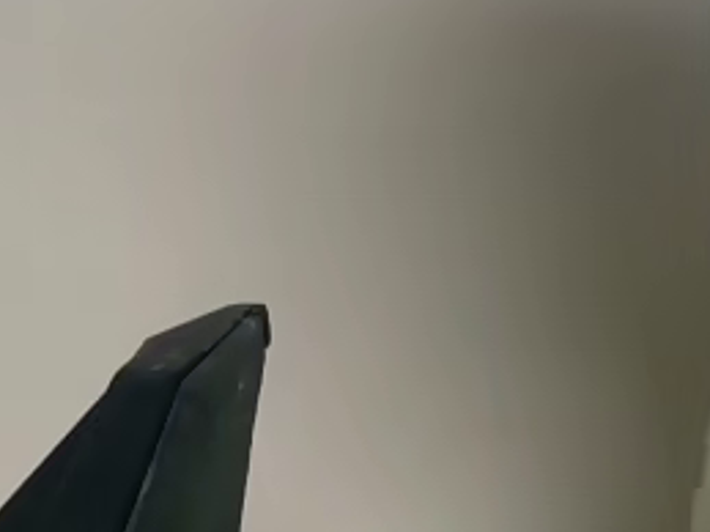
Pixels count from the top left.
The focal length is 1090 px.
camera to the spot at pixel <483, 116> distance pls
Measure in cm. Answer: Relative to the camera, the spot at pixel <483, 116> sits at a depth of 34 centimeters.
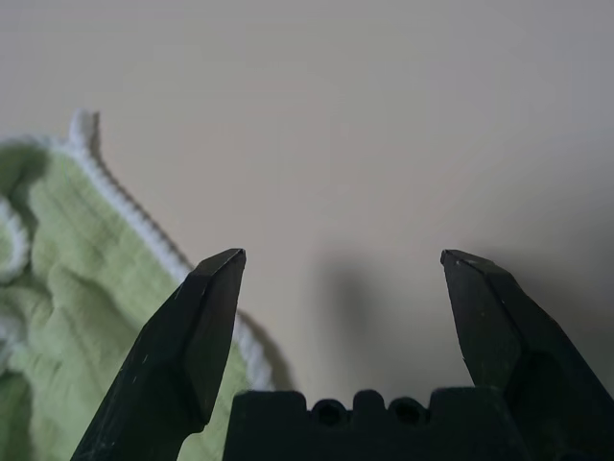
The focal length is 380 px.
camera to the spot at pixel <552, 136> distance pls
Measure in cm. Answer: Relative to the camera, the spot at pixel <552, 136> sits at a depth of 16 centimeters.
